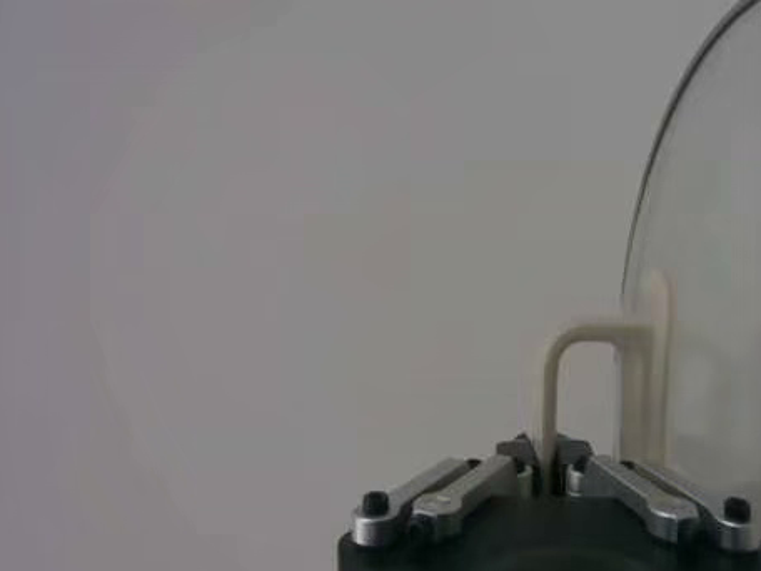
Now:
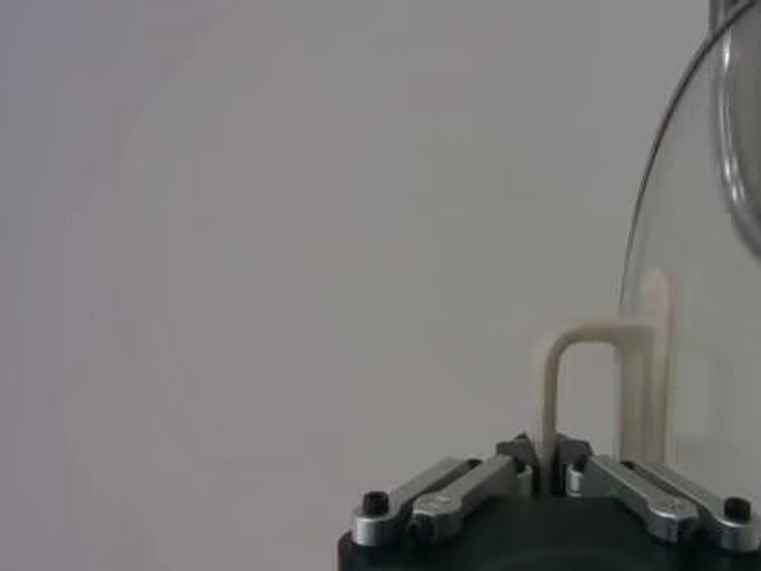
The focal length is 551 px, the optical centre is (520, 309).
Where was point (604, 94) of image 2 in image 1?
out of view
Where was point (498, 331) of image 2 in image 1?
[413, 107]
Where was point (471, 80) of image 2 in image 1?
out of view
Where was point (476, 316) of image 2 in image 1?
[389, 93]
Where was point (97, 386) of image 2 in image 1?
[35, 201]
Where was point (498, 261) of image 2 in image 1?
[404, 31]
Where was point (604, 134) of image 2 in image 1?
out of view
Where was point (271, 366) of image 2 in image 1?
[196, 166]
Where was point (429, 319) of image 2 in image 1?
[343, 102]
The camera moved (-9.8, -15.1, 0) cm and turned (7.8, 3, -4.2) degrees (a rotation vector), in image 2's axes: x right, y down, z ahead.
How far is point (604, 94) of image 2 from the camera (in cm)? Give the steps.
In image 1: out of view, so can't triangulate
Depth ≈ 52.3 cm
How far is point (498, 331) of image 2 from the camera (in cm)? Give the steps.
In image 1: (413, 107)
Lens distortion: small
Corrected for the turn = (413, 107) rotated by (-7.8, -3, 4.2) degrees = (400, 179)
Disparity in y = 179 - 331 = -152 px
Pixels from centre = 179 - 309 = -130 px
Depth = (focal length · move down - pixels from centre · move ahead) / disparity = (551 · (-15.1) - (-130) · 0) / (-152) = (-8320.1 - 0) / (-152) = -8320.1 / (-152) = 54.7 cm
